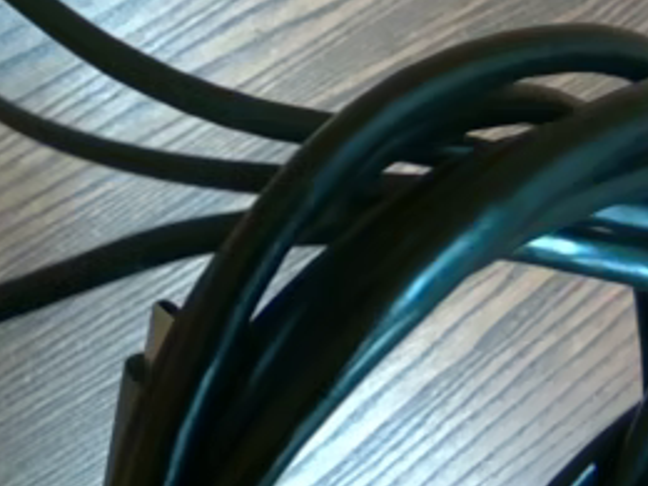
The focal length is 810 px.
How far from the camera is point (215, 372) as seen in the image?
0.272 feet

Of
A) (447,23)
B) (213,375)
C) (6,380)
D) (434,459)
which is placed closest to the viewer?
(213,375)

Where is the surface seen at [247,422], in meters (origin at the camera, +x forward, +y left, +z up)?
(0.082, 0.008, -0.018)

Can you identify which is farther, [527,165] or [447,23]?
[447,23]

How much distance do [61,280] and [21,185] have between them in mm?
35

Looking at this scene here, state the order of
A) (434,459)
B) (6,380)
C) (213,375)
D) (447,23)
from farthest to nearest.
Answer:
(434,459)
(447,23)
(6,380)
(213,375)

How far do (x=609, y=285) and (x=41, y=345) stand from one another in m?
0.219

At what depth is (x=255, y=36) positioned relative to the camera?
274 mm

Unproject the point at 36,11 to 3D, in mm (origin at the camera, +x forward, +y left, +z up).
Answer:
(247, 91, 74)

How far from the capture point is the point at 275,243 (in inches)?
3.41

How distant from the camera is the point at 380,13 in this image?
0.289 m

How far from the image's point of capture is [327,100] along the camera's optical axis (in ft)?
0.943

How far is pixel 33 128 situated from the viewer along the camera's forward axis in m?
0.252

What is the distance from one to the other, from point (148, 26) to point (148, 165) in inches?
1.78

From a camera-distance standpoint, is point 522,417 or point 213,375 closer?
point 213,375

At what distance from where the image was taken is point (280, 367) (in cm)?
8.4

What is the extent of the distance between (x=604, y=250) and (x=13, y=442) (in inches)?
8.94

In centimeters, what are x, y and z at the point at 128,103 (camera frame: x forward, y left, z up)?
(26.2, 6.5, 4.6)

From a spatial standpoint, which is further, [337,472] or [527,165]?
[337,472]

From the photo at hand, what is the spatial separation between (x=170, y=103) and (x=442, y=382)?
0.489 ft

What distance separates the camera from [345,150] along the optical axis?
0.091 meters

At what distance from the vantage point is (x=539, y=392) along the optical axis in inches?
13.40

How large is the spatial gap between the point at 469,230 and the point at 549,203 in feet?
0.034
